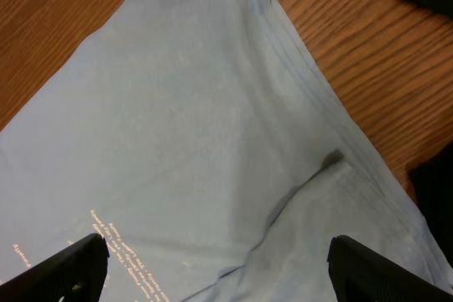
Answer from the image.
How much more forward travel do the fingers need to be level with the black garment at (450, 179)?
3.6 inches.
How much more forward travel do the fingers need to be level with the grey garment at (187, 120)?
6.4 inches.
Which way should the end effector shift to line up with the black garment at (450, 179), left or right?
Right.
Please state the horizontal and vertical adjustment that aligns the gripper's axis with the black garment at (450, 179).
Right by 6.3 inches and down by 1.0 inches.
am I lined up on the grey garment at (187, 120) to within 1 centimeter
No.
